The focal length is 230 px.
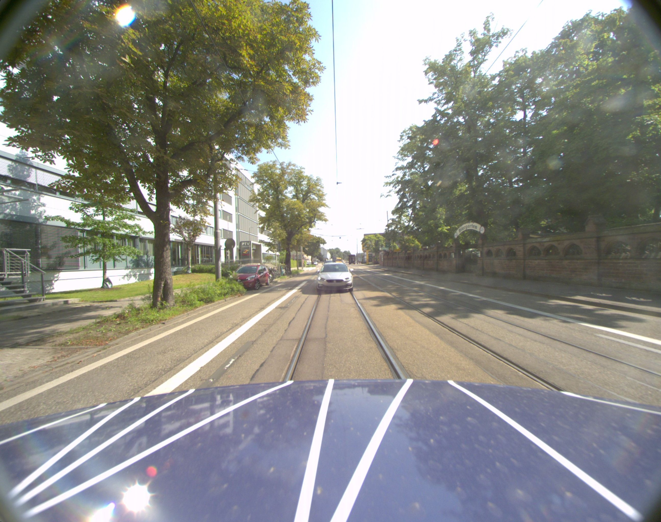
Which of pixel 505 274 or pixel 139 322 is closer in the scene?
pixel 139 322

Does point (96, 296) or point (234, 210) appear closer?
point (96, 296)

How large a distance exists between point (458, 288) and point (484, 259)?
225 inches

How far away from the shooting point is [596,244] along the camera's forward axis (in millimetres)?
9040

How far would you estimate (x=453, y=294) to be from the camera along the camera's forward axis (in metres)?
10.2

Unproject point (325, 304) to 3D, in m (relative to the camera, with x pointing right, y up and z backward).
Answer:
(-0.24, -1.53, -8.58)

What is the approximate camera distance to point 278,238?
75.2ft

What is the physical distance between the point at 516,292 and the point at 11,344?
15.9m

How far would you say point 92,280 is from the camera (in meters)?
15.3

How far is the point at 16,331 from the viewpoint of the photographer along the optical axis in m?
6.18

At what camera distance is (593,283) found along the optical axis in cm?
915

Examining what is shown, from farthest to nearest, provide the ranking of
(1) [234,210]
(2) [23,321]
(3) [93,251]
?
(1) [234,210] → (3) [93,251] → (2) [23,321]

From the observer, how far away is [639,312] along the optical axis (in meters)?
6.14

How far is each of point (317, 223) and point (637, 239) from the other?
21074 mm

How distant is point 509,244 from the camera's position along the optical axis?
45.3ft

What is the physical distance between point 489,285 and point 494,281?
1894 millimetres

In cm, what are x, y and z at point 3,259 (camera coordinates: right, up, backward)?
(-1610, 21, -1139)

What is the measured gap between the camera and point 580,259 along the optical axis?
9.78 metres

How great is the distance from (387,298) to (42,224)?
61.4 feet

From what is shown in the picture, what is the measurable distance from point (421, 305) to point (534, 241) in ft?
29.4

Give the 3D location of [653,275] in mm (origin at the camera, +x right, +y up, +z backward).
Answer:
(10406, -396, -7504)

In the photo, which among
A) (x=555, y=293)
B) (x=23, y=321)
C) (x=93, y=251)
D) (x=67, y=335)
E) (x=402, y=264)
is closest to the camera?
(x=67, y=335)

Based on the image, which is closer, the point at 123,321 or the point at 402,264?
the point at 123,321
